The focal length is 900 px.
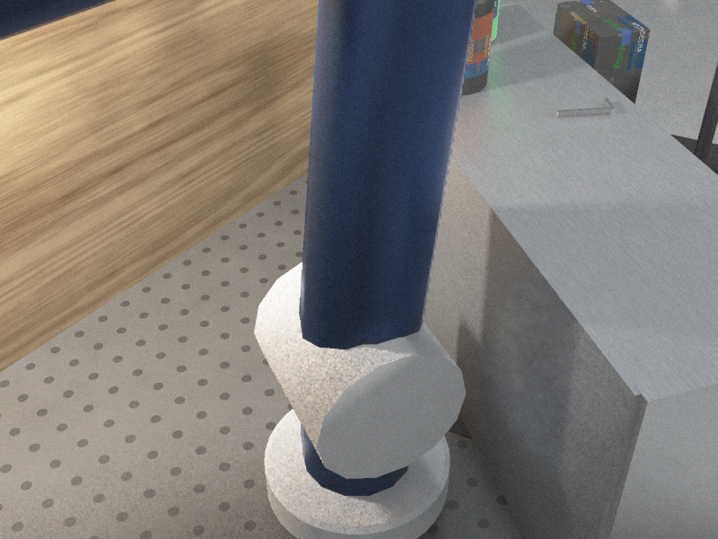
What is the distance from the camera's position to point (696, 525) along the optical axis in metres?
0.567

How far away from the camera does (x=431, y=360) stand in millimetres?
569

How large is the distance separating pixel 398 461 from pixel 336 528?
7.1cm

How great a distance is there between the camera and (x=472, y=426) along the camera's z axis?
0.734 metres

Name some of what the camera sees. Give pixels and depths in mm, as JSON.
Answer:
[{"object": "hex key", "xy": [589, 110], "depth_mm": 702}]

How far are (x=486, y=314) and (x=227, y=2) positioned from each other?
543 millimetres

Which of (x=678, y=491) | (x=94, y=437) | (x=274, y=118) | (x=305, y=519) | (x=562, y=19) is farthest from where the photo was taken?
(x=274, y=118)

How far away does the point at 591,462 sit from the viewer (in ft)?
1.766

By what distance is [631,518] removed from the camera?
536mm

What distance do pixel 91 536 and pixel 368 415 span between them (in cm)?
25.0

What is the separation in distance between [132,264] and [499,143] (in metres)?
0.537

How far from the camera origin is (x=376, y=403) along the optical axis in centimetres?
57.0

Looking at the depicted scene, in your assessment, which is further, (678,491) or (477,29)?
(477,29)

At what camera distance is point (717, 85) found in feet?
2.736

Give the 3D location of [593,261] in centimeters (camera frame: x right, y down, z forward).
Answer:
(14.6, -0.5, 56.1)

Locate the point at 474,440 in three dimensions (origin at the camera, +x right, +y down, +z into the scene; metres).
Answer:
(0.094, 0.139, 0.737)

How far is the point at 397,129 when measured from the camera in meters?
0.478

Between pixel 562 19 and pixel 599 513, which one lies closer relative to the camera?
pixel 599 513
